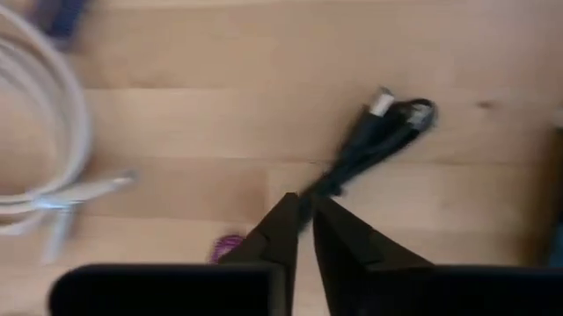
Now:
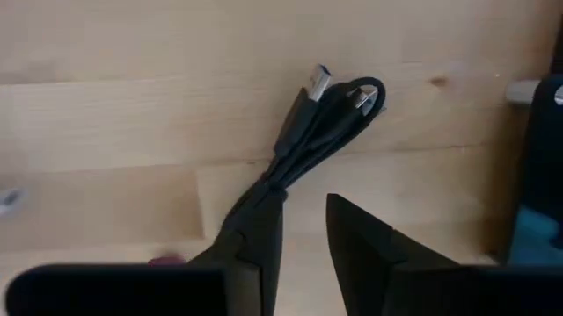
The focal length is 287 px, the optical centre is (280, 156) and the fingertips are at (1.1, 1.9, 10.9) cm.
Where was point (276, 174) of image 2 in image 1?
[336, 172]
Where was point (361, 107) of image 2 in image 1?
[413, 122]
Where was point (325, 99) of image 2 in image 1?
[384, 114]
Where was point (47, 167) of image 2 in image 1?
[155, 153]
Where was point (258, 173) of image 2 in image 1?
[320, 171]
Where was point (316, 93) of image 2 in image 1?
[376, 108]
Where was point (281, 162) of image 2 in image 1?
[340, 164]
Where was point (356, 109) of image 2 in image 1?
[408, 123]
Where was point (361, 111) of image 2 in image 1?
[413, 125]
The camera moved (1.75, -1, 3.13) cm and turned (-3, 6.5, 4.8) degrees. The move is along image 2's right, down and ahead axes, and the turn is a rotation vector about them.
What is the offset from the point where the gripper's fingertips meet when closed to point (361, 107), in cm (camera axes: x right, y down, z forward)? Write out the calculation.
Match in image 1: (413, 122)
Lens distortion: small, but the shift is too small to rely on once the turn is undone
Estimated depth ~ 13.4 cm
Right of the camera = (x - centre x) * depth / focal length = (361 - 280) * 13.4 / 287 = 3.8 cm
Down from the camera = (y - centre y) * depth / focal length = (107 - 156) * 13.4 / 287 = -2.3 cm
From the fingertips = (right, down, depth) - fingertips = (3.8, -2.3, 13.4) - (1.1, 1.9, 10.9) = (2.7, -4.2, 2.5) cm
Between the fingers? no
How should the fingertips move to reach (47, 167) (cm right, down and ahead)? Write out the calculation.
Match in image 1: (155, 153)
Lens distortion: small
With the camera's turn undone = (155, 153) rotated by (3, -6.5, -4.8) degrees = (114, 150)
Shift in x = 114 - 47 = 67 px
Pixels from centre = 114 - 280 = -166 px
Depth = (focal length * move right - pixels from centre * move ahead) / shift = (287 * 1.75 - (-166) * 3.13) / 67 = (502.25 - (-519.58)) / 67 = 1021.83 / 67 = 15.3 cm
Right of the camera ~ -12.6 cm
Down from the camera ~ 0.6 cm
From the fingertips = (right, down, depth) - fingertips = (-12.6, 0.6, 15.3) - (1.1, 1.9, 10.9) = (-13.7, -1.3, 4.4) cm
Between the fingers? no
